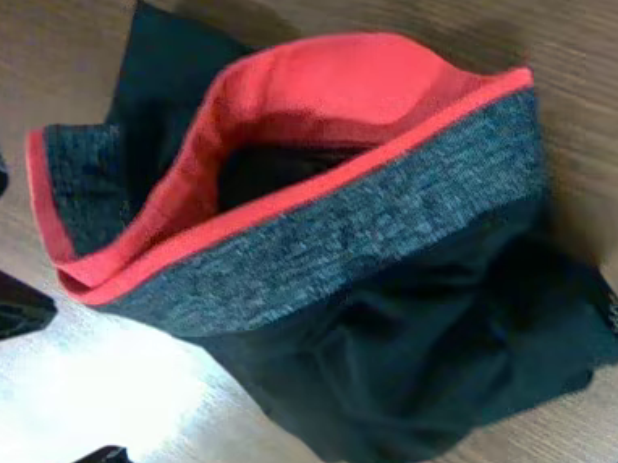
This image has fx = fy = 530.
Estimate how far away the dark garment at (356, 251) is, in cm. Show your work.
Real span ≈ 17.2 cm
Endpoints: (151, 324), (548, 184)
Span in pixels = sqrt((548 - 151)^2 + (324 - 184)^2) = 421 px
Distance from the camera = focal length * real span / span in pixels = 530 * 17.2 / 421 = 21.7 cm
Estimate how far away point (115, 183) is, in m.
0.272
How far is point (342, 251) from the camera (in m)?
0.208
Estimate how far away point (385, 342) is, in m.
0.212
